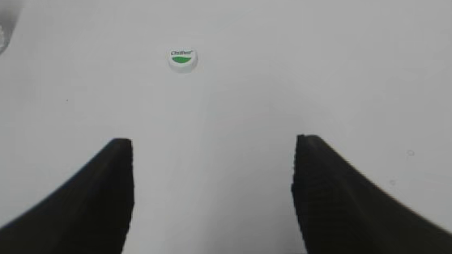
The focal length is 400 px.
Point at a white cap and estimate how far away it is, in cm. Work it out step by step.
Location: (181, 57)
Endpoints: (168, 60), (197, 60)
Size in pixels = 197 - 168 = 29 px
Actual size ~ 3.1 cm
Depth = focal length * actual size / size in pixels = 400 * 3.1 / 29 = 42.8 cm
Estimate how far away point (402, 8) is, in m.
0.484
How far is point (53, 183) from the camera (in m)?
0.365
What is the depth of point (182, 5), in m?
0.496
